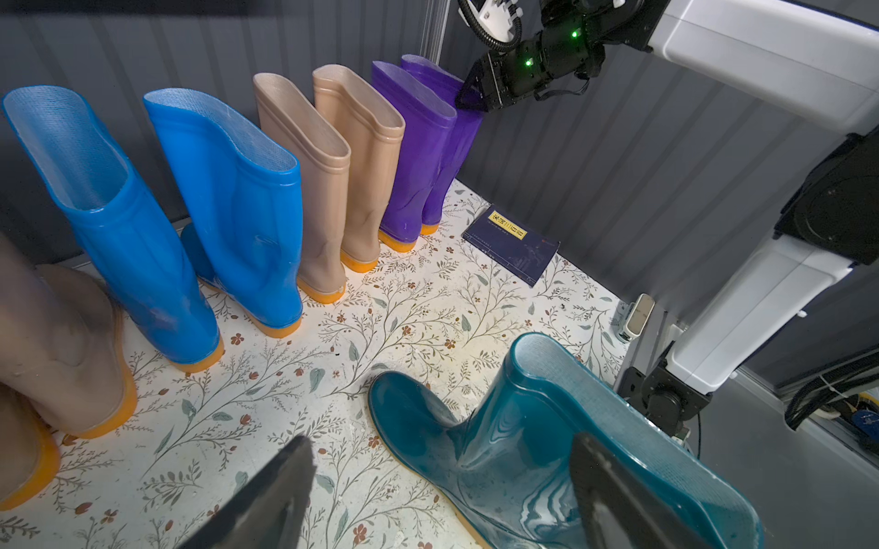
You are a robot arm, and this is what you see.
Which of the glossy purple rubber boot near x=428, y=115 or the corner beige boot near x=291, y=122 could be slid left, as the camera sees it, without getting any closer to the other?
the corner beige boot
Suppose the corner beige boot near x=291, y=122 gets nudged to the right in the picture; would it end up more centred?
yes
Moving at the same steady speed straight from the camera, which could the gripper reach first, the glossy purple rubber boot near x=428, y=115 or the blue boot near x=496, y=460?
the blue boot
